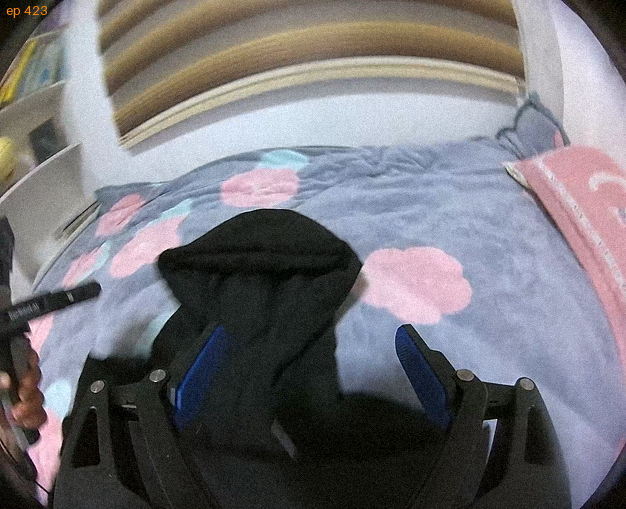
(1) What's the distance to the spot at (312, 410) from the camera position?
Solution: 18.6 centimetres
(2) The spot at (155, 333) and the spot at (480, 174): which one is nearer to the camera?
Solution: The spot at (155, 333)
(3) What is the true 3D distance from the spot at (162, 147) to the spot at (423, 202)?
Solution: 82.9 centimetres
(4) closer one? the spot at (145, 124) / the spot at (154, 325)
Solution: The spot at (154, 325)
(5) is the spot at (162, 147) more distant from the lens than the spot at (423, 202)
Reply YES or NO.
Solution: YES
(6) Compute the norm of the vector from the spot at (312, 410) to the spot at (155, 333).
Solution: 26.0 centimetres
